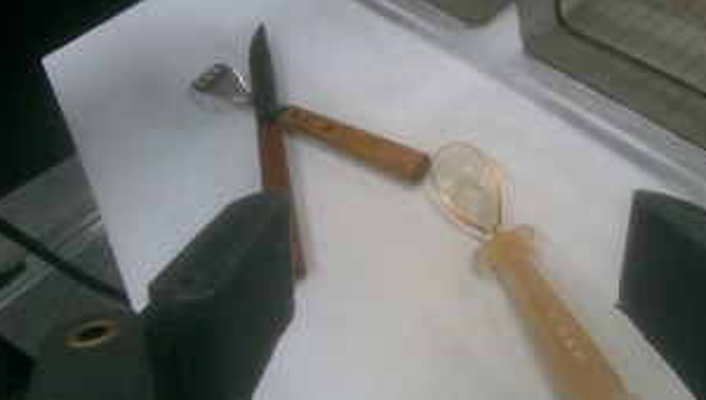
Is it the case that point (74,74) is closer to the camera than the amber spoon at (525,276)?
Nope
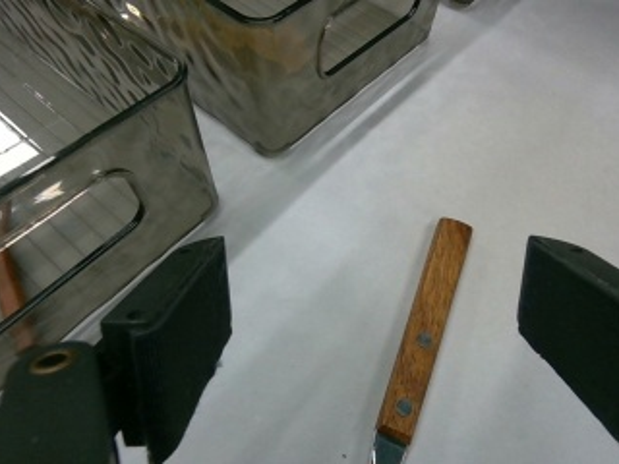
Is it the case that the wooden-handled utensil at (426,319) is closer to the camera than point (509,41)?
Yep
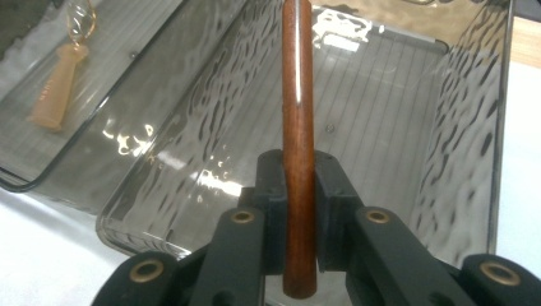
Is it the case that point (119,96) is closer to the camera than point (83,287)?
Yep
